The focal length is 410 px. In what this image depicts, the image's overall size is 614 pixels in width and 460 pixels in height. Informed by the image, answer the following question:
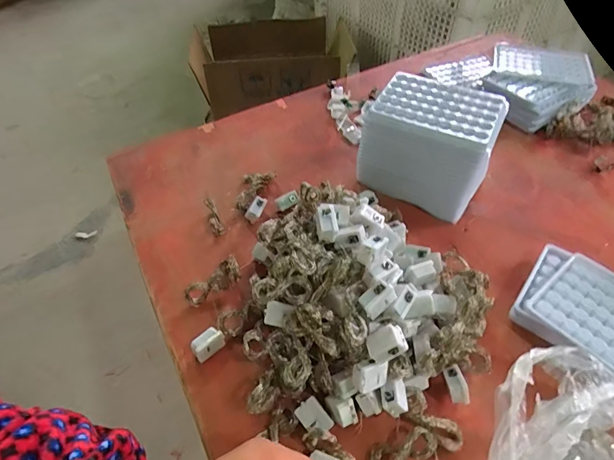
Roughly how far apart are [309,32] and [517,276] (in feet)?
3.962

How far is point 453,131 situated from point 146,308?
78.1cm

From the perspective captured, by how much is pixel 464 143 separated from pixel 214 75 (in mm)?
937

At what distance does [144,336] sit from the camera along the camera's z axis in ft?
2.998

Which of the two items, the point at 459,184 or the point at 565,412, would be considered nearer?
the point at 565,412

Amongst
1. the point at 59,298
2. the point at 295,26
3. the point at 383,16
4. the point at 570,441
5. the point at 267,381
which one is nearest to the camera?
the point at 570,441

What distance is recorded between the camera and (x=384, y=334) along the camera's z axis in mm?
294

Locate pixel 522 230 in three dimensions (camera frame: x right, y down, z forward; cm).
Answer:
(23.6, 0.0, 44.0)

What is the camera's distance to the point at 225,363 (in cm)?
35.3

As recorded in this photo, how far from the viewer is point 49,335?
93.7 centimetres

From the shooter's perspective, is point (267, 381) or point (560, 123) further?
point (560, 123)

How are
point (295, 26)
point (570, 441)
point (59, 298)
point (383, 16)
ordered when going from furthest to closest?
1. point (295, 26)
2. point (383, 16)
3. point (59, 298)
4. point (570, 441)

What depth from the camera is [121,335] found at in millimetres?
924

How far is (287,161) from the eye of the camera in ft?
1.759

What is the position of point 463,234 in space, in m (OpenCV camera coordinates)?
(0.172, 0.005, 0.445)

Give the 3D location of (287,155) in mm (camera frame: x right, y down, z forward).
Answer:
(-26, -99, 543)

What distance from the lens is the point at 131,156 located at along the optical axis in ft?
1.770

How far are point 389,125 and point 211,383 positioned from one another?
29.8cm

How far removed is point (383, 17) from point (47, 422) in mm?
1272

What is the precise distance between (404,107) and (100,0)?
2.096 m

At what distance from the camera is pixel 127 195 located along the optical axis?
0.486 meters

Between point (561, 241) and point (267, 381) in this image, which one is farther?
point (561, 241)

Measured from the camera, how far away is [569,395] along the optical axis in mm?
275
